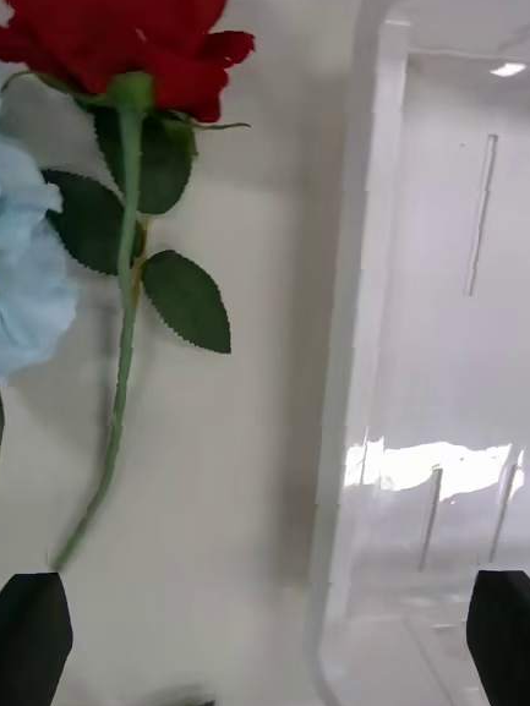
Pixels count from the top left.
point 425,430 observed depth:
26.6 cm.
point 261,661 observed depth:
31.5 cm.
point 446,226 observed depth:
23.2 cm.
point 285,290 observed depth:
23.6 cm.
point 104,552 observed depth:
26.8 cm.
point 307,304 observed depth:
24.0 cm.
